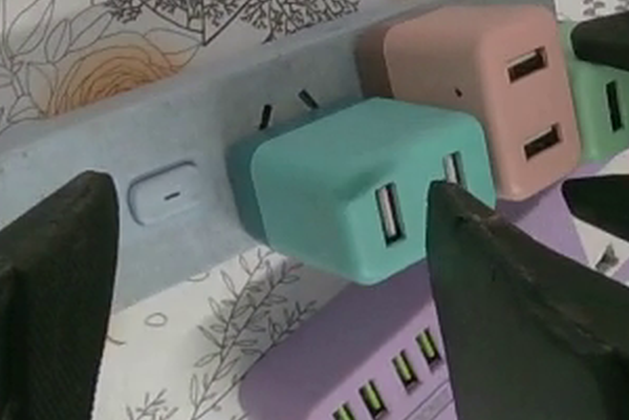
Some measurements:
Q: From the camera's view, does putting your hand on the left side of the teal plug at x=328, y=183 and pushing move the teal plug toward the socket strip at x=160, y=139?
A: no
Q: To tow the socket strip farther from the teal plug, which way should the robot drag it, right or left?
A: left
